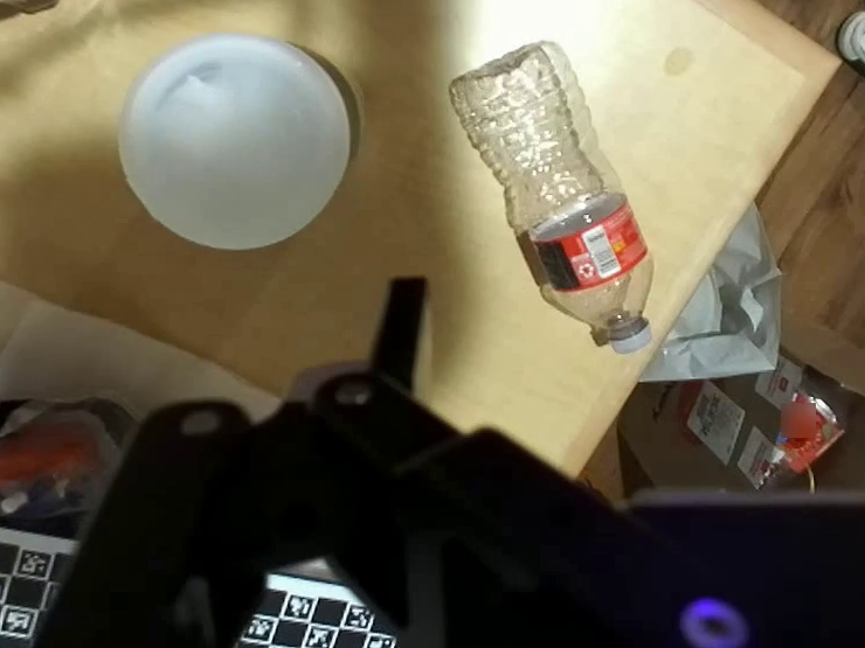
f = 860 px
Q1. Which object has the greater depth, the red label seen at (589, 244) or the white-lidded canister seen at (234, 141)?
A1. The red label.

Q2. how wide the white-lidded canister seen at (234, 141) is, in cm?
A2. Around 8.4 cm.

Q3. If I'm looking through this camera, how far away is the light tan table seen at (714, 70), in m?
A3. Around 0.565 m.

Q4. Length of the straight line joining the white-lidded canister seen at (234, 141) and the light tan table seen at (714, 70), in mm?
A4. Around 346 mm.

